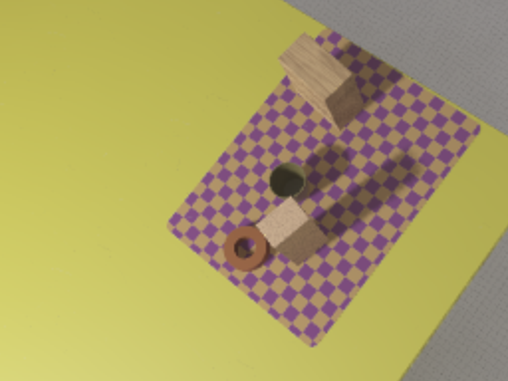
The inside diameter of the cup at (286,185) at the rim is 2 inches.
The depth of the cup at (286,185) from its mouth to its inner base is 2 inches.
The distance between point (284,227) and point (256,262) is 5 inches.
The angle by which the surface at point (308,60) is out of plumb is 90°.
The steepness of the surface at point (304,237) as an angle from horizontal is 89°.
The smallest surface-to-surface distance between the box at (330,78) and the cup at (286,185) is 3 inches.
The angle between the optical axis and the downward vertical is 23°.
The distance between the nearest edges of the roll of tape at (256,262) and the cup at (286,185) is 2 inches.
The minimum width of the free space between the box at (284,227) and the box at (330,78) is 5 inches.
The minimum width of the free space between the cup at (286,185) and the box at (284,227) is 1 inch.
